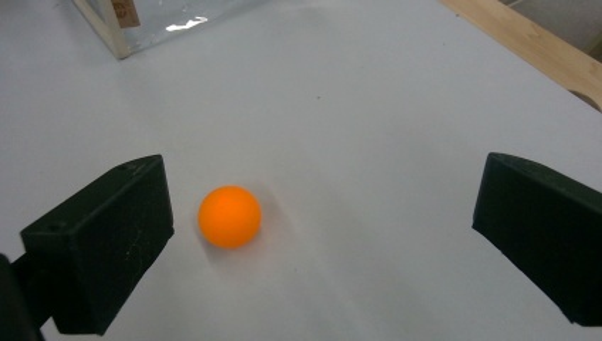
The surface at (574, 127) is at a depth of 27.0 centimeters.
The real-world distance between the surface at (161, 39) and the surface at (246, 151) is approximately 16.7 centimeters.
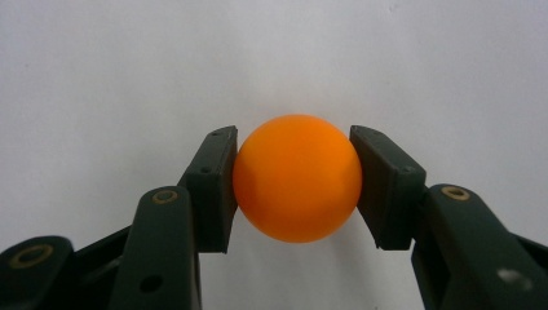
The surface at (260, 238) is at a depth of 13.3 centimeters.
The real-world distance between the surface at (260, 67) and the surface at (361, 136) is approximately 6.4 centimeters.
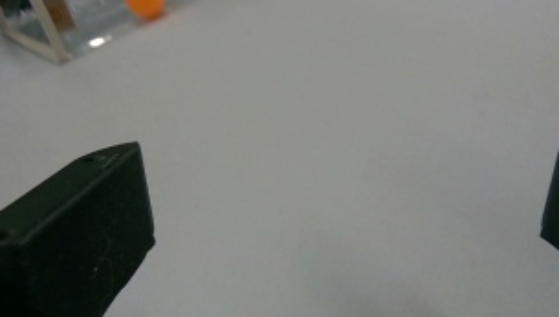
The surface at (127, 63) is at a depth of 38.0 centimeters.
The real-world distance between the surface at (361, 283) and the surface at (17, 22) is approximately 58.2 centimeters.
